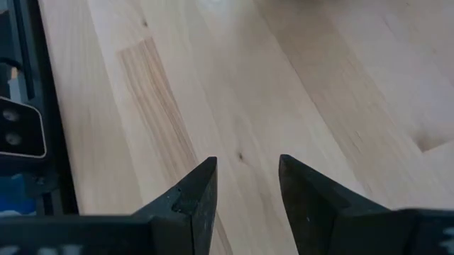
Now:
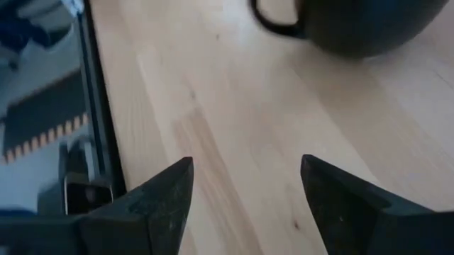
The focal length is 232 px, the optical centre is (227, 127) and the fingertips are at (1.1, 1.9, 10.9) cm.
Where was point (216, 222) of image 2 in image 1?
[160, 154]
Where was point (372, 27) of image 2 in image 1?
out of view
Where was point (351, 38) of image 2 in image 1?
out of view
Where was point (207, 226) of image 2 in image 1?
[150, 158]
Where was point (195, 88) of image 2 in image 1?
[147, 15]
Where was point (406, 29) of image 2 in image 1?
out of view
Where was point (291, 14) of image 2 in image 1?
out of view
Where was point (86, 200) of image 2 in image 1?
[4, 120]
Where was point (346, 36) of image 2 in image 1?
out of view
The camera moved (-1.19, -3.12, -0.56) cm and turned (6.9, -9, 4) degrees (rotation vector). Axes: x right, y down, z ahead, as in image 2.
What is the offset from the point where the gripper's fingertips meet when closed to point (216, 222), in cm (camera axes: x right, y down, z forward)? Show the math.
In image 1: (160, 154)
Lens distortion: small
With the camera's turn undone = (160, 154) rotated by (-6.9, 9, -4) degrees = (200, 185)
Disparity in y = 185 - 222 = -37 px
Pixels from centre = 185 - 127 = 58 px
Depth = (focal length * move down - pixels from centre * move ahead) / disparity = (232 * (-3.12) - 58 * (-0.56)) / (-37) = (-723.84 - (-32.48)) / (-37) = -691.36 / (-37) = 18.7 cm
Right of the camera = (x - centre x) * depth / focal length = (216 - 227) * 18.7 / 232 = -0.9 cm
Down from the camera = (y - centre y) * depth / focal length = (222 - 127) * 18.7 / 232 = 7.7 cm
Offset = (right, down, depth) - fingertips = (-0.9, 7.7, 18.7) - (1.1, 1.9, 10.9) = (-2.0, 5.8, 7.8) cm
Is that point where the fingertips would close? no
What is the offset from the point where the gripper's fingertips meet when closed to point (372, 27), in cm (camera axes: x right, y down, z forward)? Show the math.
In image 1: out of view, so can't triangulate
Estimated depth ≈ 14.8 cm
Right of the camera = (x - centre x) * depth / focal length = (372 - 227) * 14.8 / 232 = 9.2 cm
Down from the camera = (y - centre y) * depth / focal length = (27 - 127) * 14.8 / 232 = -6.4 cm
Offset = (right, down, depth) - fingertips = (9.2, -6.4, 14.8) - (1.1, 1.9, 10.9) = (8.1, -8.3, 3.9) cm
Is that point where the fingertips would close? no
